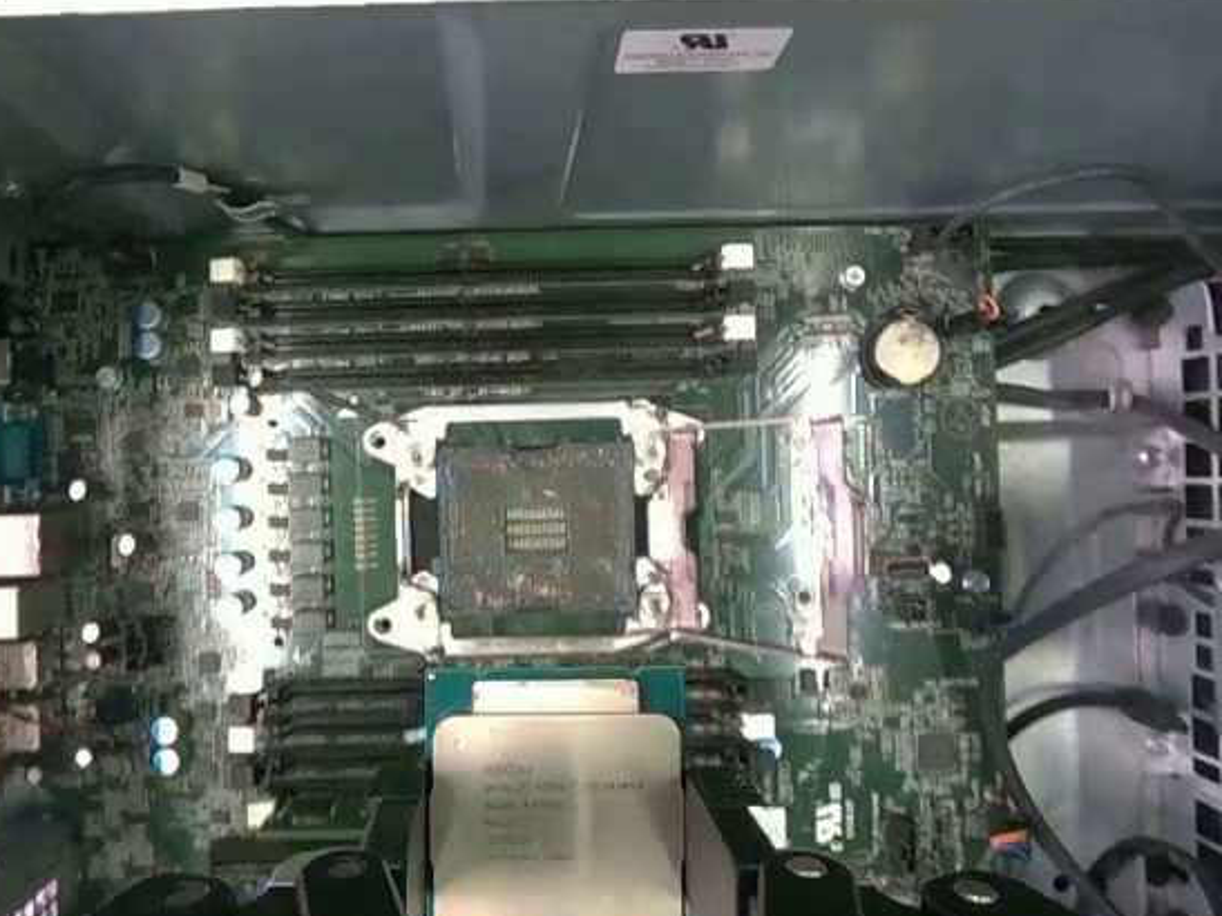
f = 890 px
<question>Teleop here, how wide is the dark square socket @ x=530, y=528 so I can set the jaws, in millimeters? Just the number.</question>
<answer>58</answer>
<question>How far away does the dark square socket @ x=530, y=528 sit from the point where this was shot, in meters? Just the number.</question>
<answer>0.267</answer>
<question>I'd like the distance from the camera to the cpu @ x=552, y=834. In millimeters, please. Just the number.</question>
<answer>146</answer>
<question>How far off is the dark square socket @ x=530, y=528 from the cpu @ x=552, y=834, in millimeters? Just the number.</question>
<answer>128</answer>
